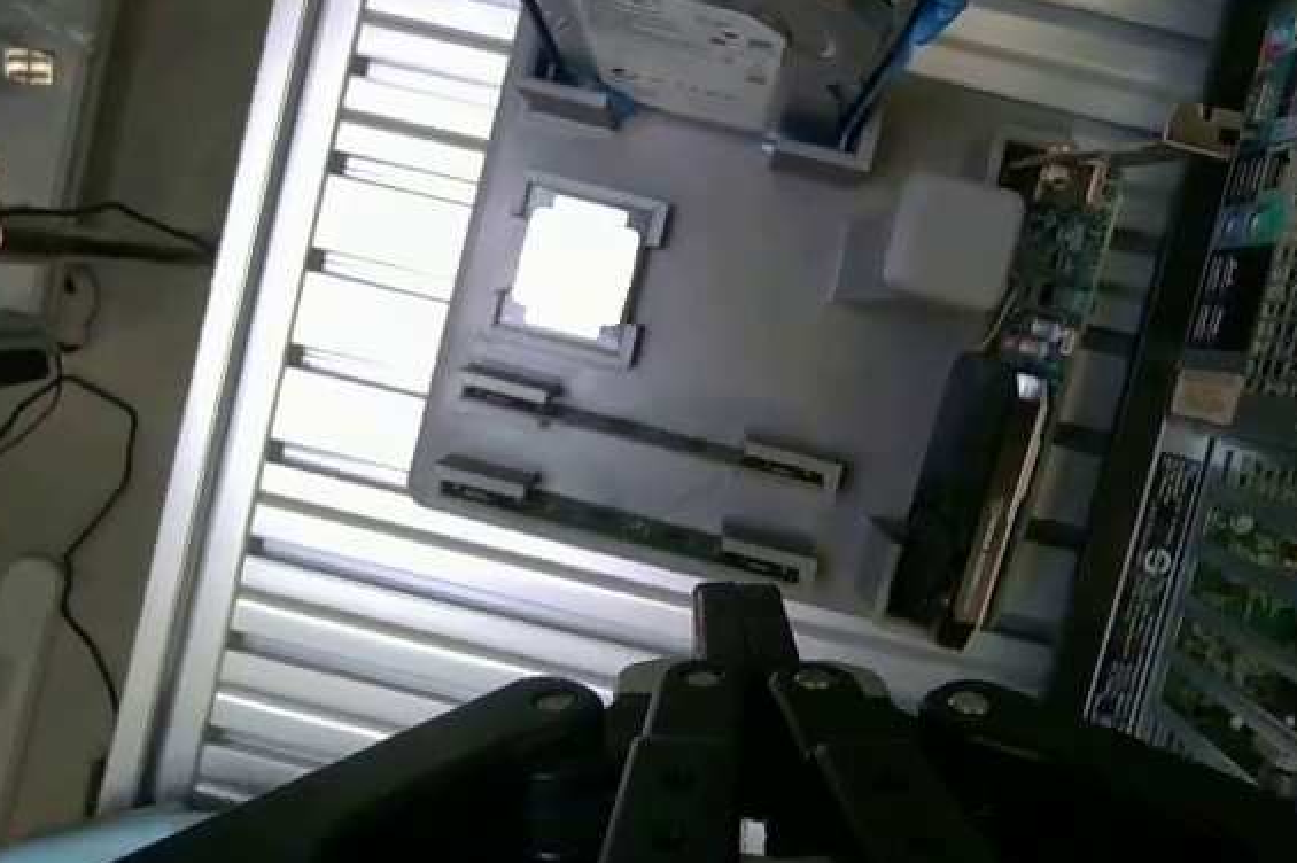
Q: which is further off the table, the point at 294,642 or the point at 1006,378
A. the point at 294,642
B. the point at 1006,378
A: B.
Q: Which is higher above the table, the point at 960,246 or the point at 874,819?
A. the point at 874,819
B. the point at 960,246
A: A.
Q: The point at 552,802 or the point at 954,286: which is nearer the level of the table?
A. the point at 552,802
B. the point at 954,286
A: B.
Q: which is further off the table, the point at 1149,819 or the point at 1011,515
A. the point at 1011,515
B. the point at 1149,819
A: B.
